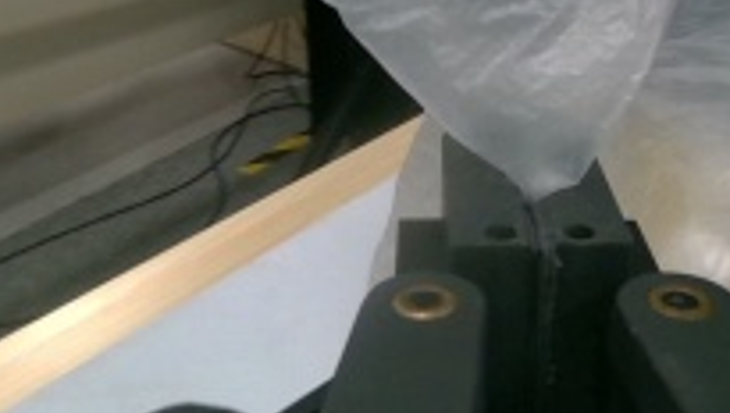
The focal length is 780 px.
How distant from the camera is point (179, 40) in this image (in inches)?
69.44

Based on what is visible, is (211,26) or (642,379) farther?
(211,26)

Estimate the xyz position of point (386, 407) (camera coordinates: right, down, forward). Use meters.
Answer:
(0.002, 0.015, 0.060)

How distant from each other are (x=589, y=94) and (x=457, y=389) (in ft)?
0.157

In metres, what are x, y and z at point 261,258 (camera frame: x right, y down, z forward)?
(-0.065, 0.032, 0.512)

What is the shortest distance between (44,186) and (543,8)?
188.0 centimetres

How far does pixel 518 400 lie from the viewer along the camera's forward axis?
0.083 m

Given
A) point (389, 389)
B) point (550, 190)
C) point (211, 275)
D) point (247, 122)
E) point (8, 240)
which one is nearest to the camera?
point (389, 389)

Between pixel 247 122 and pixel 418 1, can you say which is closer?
pixel 418 1

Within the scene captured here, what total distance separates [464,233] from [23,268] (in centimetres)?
166.0

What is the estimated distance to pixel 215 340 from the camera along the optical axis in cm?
45.0

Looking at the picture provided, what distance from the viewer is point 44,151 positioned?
76.03 inches

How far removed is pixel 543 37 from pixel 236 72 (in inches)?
92.23

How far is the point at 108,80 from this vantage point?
65.56 inches

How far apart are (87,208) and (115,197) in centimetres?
6.7

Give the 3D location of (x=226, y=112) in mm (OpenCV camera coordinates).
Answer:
(-381, -266, 2183)

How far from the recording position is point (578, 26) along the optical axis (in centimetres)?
9.5

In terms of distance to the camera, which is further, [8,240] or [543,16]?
[8,240]

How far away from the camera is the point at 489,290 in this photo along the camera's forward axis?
0.267ft

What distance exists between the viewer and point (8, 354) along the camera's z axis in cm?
46.5

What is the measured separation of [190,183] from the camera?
73.64 inches

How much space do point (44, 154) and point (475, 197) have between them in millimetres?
1993

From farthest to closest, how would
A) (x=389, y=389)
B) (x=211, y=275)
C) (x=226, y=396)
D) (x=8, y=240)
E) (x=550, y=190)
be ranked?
(x=8, y=240), (x=211, y=275), (x=226, y=396), (x=550, y=190), (x=389, y=389)
